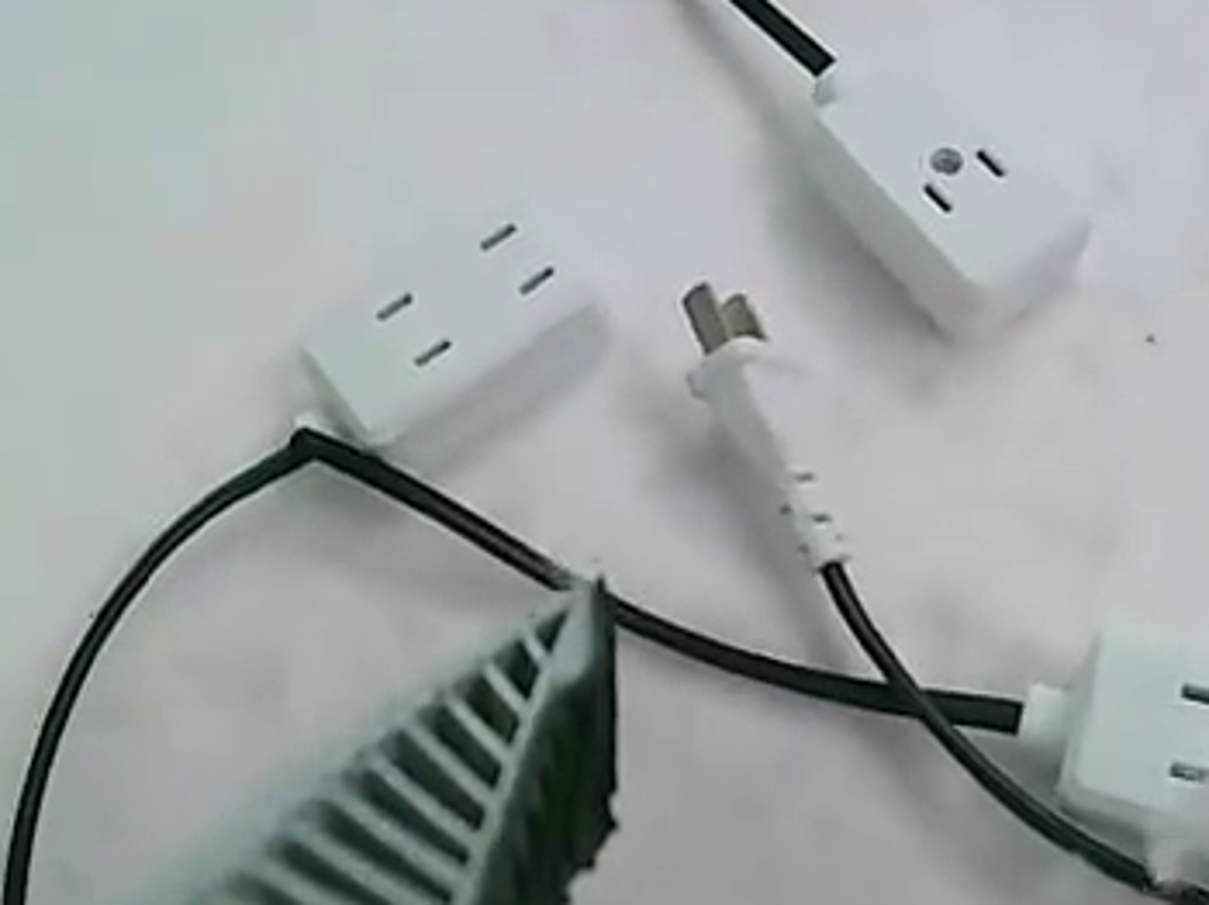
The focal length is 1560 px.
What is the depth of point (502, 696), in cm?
10.8
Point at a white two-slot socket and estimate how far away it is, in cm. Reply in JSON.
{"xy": [474, 322], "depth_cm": 27.2}
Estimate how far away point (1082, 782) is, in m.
0.23
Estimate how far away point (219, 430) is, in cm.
28.2
